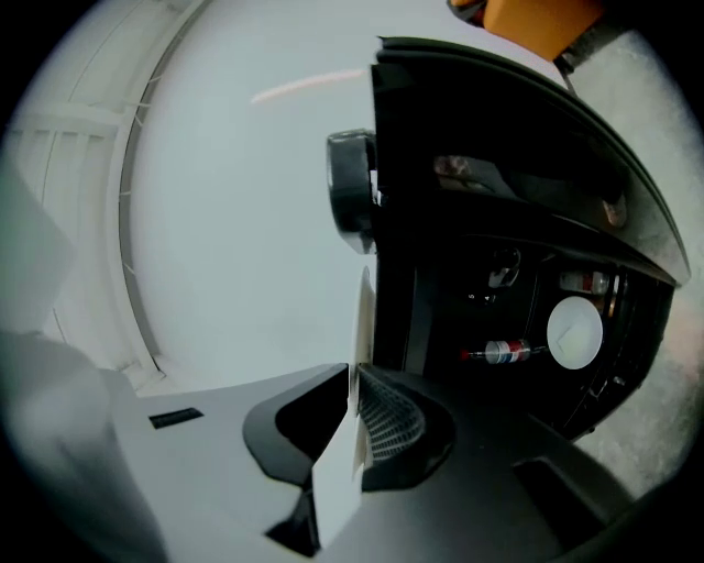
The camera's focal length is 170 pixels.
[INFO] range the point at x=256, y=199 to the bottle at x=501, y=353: 80.3 cm
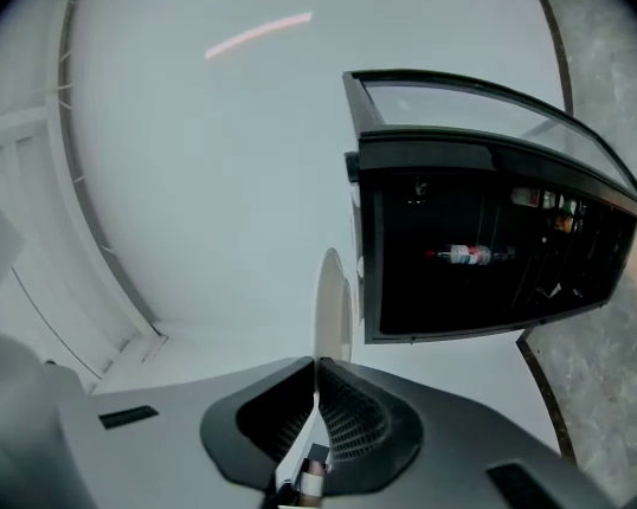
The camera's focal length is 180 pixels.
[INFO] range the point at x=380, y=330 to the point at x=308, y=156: 53.7 cm
